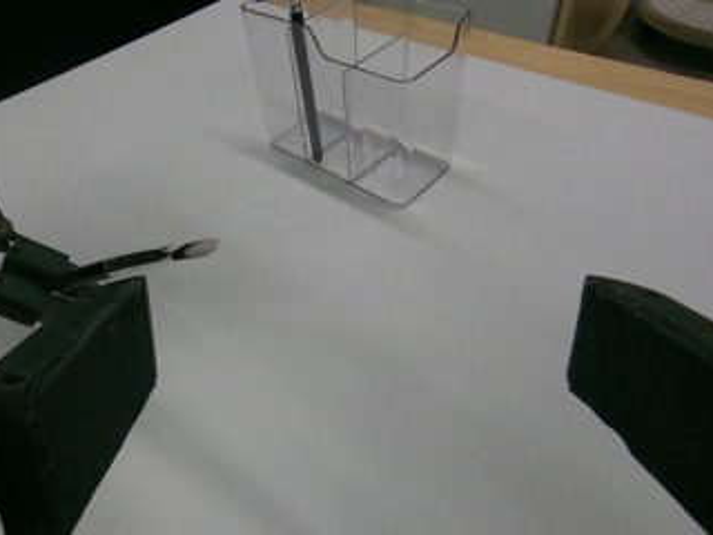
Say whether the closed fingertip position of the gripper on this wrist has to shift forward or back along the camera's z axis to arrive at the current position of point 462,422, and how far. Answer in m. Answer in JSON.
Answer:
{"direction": "forward", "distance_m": 0.104}

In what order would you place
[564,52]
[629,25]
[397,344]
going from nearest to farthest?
[397,344] < [564,52] < [629,25]

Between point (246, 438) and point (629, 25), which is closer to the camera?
point (246, 438)

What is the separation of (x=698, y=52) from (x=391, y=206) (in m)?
1.830

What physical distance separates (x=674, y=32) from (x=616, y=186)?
5.412 ft

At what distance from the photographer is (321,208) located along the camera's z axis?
12.41 inches

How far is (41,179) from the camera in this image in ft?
1.153

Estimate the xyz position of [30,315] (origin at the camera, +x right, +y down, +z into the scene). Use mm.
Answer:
(-135, 20, 189)

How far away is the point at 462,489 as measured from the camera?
198 mm

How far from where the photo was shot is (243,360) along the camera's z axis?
0.791 feet

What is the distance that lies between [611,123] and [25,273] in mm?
378

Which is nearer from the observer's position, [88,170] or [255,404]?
[255,404]

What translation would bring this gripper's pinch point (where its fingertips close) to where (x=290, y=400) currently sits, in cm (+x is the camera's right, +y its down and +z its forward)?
(-3.1, 5.6, 11.3)

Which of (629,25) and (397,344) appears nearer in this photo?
(397,344)

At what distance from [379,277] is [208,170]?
16.2cm

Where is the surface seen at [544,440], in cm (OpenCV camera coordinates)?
(7.9, 7.3, 21.1)

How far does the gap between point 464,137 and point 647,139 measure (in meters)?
0.121

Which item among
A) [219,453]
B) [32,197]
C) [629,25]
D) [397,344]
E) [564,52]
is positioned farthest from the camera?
[629,25]

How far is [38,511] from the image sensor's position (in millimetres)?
57

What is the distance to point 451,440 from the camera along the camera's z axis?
211 mm

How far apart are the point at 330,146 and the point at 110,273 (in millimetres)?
164

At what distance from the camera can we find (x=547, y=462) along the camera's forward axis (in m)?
0.204

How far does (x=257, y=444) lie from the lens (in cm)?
21.1

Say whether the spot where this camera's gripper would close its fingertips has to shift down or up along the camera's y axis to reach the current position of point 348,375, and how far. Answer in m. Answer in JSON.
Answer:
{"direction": "down", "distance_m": 0.045}

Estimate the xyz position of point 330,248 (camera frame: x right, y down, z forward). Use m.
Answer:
(-0.016, -0.011, 0.290)

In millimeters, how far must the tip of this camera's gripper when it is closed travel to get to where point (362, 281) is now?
160

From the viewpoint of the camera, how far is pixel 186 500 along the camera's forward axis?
0.196 m
